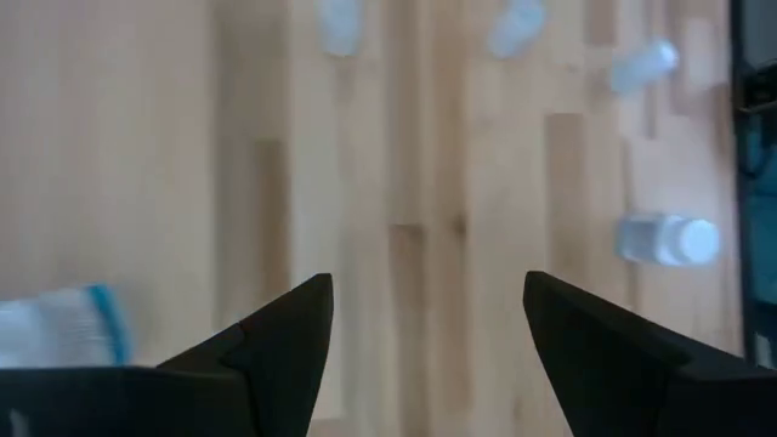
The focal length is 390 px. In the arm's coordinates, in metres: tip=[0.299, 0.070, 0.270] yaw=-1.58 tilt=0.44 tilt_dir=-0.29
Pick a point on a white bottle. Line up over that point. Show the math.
White bottle: at (662, 238)
Spot straight below the gripper: (367, 262)
Error right in the image ~ 0.271 m
Error up in the image ~ 0.020 m
Image right, in the arm's axes = (cos(yaw), sin(yaw)) = (cos(-1.58), sin(-1.58)) = (-0.009, -1.000)
Image up, in the arm's axes = (-sin(yaw), cos(yaw)) = (1.000, -0.009)
Move = error right * image right + error up * image up = 0.271 * (-0.009, -1.000) + 0.020 * (1.000, -0.009) = (0.018, -0.271) m
Goal = tip + move = (0.299, 0.070) + (0.018, -0.271) = (0.317, -0.201) m
Distance to move = sqrt(0.018**2 + (-0.271)**2) = 0.272 m
Already lined up (within 0.02 m)? 0.272 >= 0.02, so no
